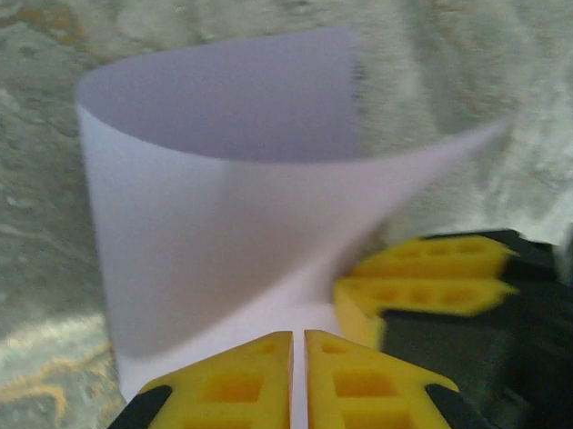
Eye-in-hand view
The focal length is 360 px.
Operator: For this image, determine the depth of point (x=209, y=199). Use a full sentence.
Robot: Point (x=209, y=199) has a depth from the camera of 10.2 centimeters.
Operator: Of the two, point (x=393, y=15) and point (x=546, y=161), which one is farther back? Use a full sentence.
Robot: Of point (x=393, y=15) and point (x=546, y=161), the camera is farther from point (x=546, y=161).
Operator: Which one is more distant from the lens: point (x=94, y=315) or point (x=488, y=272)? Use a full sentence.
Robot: Of the two, point (x=94, y=315) and point (x=488, y=272), the farther is point (x=488, y=272).
